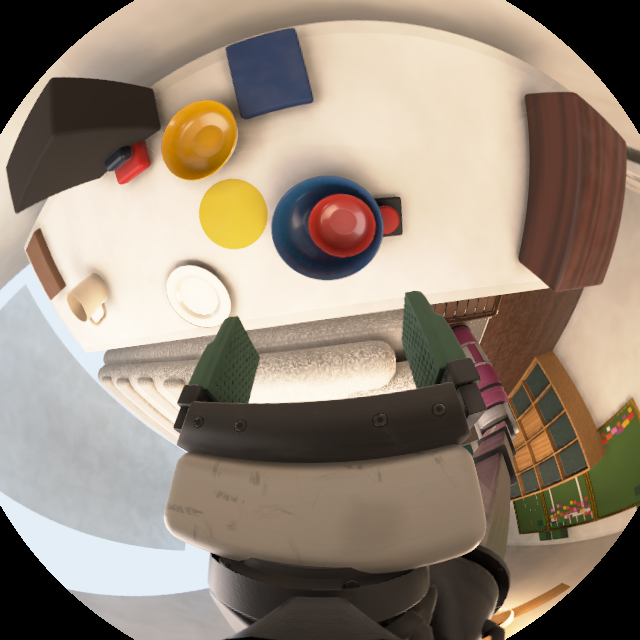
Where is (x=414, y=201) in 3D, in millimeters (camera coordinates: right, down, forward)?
(147, -184, 291)

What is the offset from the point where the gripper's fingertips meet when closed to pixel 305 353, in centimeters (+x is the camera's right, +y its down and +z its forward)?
(-5.2, 11.0, 63.0)

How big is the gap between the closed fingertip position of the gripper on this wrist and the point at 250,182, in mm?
276

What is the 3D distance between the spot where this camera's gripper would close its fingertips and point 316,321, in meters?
0.72

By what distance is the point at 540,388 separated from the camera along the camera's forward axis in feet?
5.58

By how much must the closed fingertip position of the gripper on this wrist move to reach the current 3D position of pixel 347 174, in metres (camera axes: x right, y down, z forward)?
(0.037, -0.214, 0.140)

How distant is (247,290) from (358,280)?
204 mm

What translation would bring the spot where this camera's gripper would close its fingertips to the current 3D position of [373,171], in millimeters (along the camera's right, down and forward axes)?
(75, -220, 135)

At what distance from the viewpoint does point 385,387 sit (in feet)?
2.43

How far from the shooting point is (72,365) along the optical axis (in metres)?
1.90

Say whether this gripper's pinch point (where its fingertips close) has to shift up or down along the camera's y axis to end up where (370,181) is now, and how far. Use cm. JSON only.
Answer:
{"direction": "up", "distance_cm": 20.8}

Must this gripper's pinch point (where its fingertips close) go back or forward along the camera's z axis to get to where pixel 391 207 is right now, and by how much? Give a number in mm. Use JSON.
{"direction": "forward", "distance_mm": 151}

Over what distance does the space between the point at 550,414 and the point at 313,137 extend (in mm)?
3315

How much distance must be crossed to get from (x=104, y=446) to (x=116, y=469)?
0.50 meters

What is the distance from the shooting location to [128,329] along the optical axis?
0.47 m

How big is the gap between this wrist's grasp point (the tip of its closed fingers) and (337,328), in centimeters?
67.9

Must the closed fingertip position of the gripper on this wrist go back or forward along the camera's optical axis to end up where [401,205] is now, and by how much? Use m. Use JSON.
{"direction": "forward", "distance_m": 0.166}

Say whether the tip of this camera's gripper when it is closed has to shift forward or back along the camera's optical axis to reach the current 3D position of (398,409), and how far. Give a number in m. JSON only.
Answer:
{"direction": "back", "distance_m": 0.073}

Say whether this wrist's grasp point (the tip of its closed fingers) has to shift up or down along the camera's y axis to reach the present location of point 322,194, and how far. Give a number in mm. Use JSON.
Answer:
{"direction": "up", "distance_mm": 183}

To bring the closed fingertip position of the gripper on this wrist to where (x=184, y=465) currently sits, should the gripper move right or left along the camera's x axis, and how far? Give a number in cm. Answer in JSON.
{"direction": "left", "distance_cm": 4.6}
